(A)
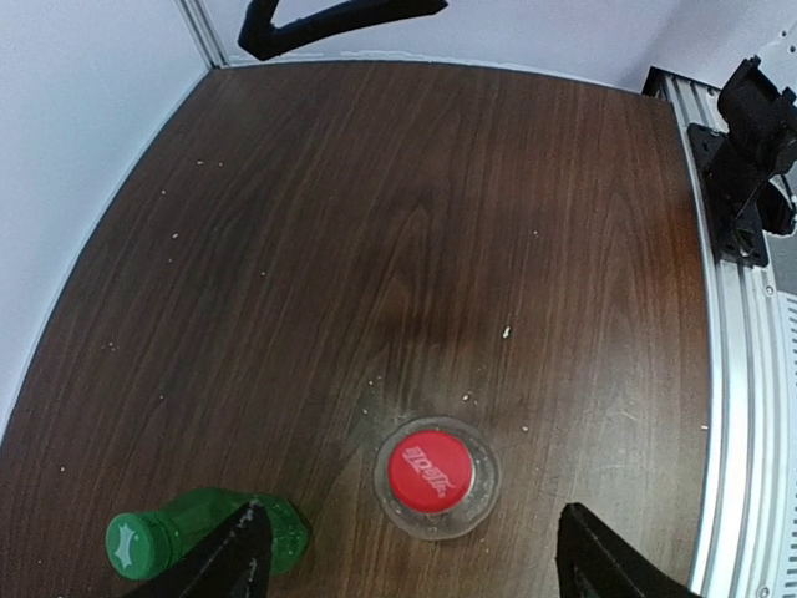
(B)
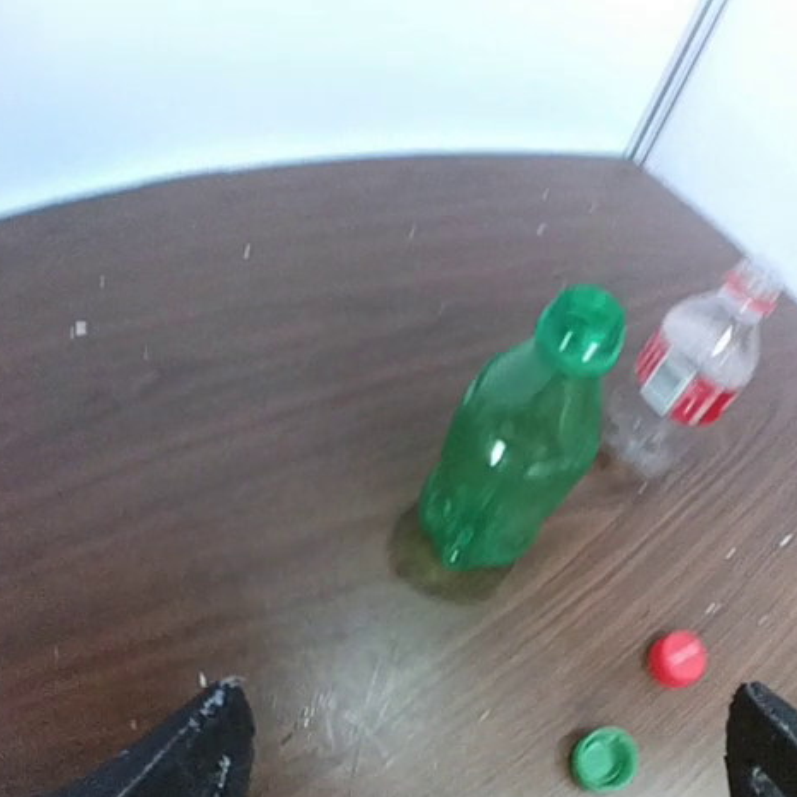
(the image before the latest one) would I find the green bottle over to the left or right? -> Left.
